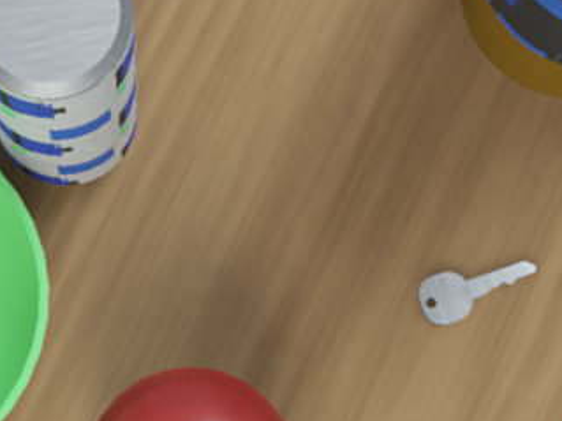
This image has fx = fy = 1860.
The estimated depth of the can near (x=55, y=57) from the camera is fifty-seven centimetres.
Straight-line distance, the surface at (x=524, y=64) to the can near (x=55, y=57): twenty centimetres.
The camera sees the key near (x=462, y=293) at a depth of seventy centimetres.
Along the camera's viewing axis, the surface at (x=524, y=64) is seventy centimetres out.
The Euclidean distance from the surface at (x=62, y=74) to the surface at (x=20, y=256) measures eleven centimetres.
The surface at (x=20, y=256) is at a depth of sixty-six centimetres.
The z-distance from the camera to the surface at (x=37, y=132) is sixty-two centimetres.
